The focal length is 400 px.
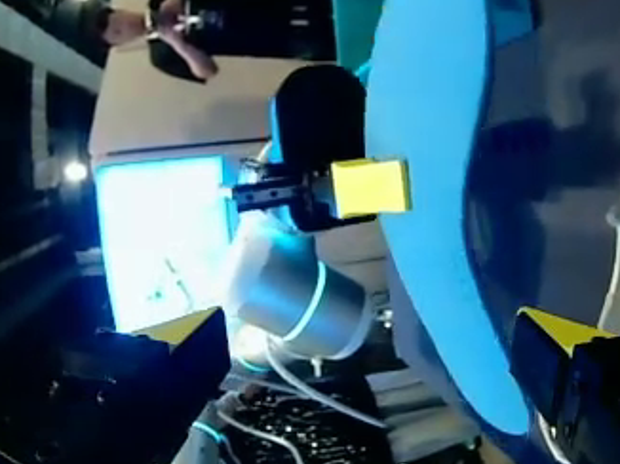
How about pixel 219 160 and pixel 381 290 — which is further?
pixel 381 290

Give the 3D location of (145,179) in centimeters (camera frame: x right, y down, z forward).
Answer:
(-79.2, -22.3, 179.3)

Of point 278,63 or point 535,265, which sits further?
point 278,63

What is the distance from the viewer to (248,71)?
1.92 meters

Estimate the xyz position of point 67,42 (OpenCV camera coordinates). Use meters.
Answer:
(-3.090, -2.114, 3.862)

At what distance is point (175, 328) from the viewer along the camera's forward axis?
9.6 centimetres

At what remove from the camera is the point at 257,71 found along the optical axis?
1926 millimetres

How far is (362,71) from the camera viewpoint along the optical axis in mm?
569

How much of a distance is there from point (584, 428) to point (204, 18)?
1895mm

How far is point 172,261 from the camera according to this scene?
1.84 metres

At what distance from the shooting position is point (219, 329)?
110 mm

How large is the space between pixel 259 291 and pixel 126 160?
1692 millimetres

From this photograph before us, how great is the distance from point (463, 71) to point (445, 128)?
0.073 feet

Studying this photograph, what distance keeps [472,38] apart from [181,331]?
0.432 feet

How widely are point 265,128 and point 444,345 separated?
6.113 ft

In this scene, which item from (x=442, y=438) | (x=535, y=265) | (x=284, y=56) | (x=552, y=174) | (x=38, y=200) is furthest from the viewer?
(x=38, y=200)

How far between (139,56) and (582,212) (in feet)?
7.09

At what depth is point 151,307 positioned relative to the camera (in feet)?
5.99

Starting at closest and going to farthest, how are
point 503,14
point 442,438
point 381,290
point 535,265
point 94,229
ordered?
point 503,14, point 535,265, point 442,438, point 381,290, point 94,229

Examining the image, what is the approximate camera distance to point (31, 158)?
3.92 meters

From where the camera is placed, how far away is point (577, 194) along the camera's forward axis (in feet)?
1.17

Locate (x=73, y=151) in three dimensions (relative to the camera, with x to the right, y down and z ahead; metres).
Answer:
(-3.067, -0.884, 4.413)
